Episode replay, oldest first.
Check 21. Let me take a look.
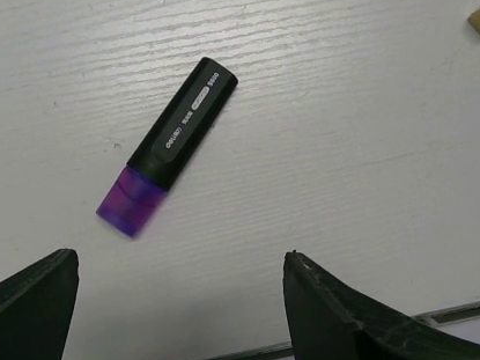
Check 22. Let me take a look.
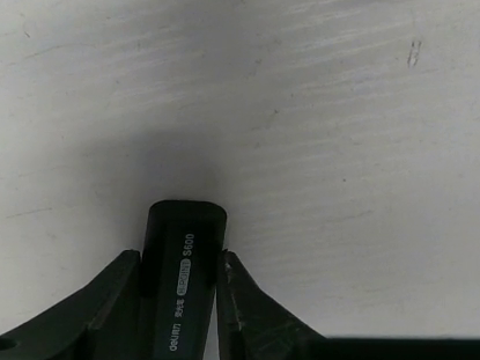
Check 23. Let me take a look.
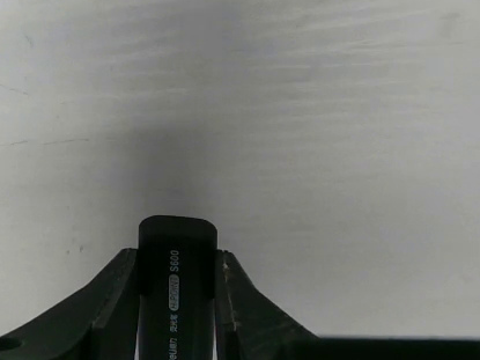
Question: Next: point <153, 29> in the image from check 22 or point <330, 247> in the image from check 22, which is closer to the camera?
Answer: Point <153, 29> in the image from check 22

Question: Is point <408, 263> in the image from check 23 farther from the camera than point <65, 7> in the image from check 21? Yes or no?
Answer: No

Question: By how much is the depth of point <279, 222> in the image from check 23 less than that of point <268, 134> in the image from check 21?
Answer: 8.8 cm

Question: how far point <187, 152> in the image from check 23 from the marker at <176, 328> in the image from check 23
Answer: 6.0 cm

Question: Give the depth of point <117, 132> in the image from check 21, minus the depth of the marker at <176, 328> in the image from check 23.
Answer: 11.8 cm

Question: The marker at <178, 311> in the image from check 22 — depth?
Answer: 14.2 cm

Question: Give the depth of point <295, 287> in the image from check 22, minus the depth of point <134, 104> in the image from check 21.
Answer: -9.5 cm

